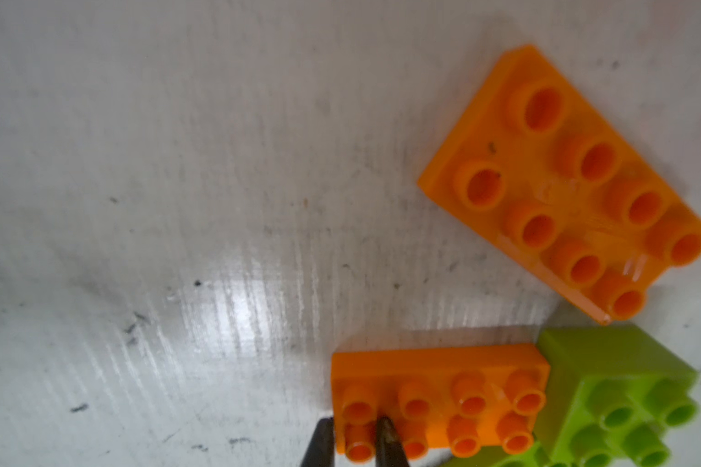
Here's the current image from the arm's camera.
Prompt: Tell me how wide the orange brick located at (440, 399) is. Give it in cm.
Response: 3.1 centimetres

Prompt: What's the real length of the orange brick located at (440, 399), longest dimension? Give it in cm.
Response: 6.2 centimetres

